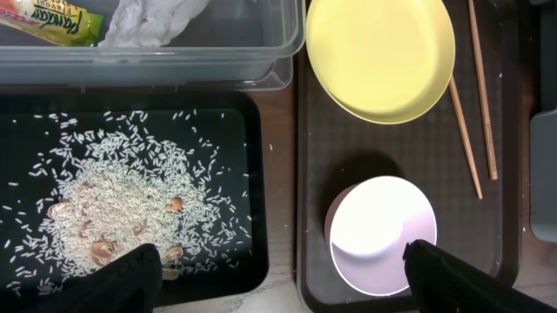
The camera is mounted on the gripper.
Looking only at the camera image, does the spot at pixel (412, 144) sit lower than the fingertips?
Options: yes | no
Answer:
no
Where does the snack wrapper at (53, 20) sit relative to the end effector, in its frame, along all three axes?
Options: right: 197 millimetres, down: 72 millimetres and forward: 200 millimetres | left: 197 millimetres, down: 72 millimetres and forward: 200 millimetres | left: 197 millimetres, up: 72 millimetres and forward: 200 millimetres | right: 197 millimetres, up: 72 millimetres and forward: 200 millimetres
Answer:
left: 197 millimetres, up: 72 millimetres and forward: 200 millimetres
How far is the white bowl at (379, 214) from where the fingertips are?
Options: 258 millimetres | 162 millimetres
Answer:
258 millimetres
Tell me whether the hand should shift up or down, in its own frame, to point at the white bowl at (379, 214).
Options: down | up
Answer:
down
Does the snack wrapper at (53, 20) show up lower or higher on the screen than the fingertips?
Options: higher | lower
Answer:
higher
